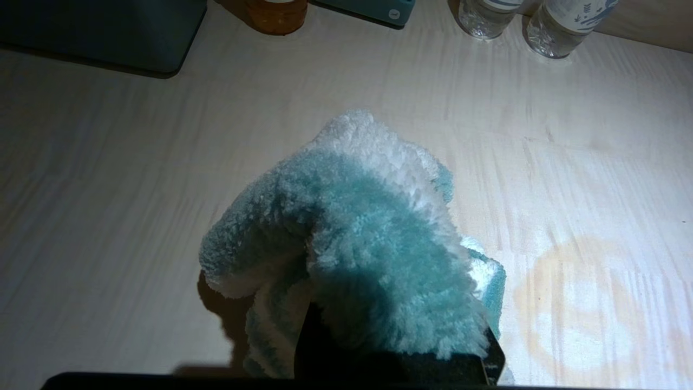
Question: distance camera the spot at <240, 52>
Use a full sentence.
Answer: Looking through the camera, the spot at <240, 52> is about 355 mm away.

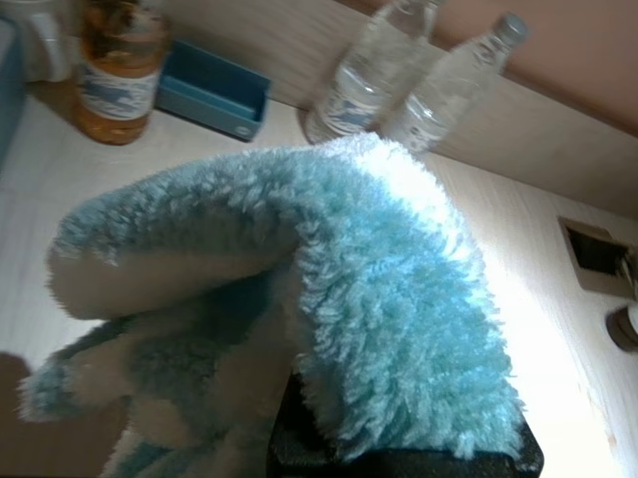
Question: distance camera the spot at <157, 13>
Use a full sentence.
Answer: Looking through the camera, the spot at <157, 13> is about 362 mm away.

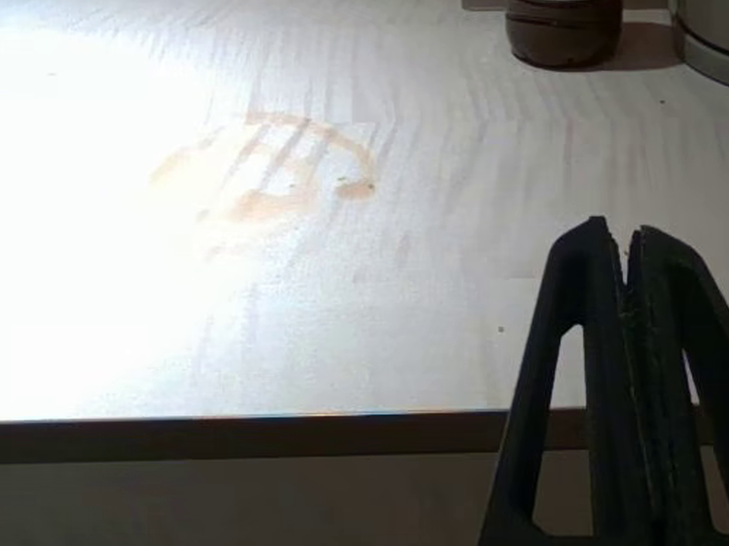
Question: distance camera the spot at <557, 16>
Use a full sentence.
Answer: Looking through the camera, the spot at <557, 16> is about 479 mm away.

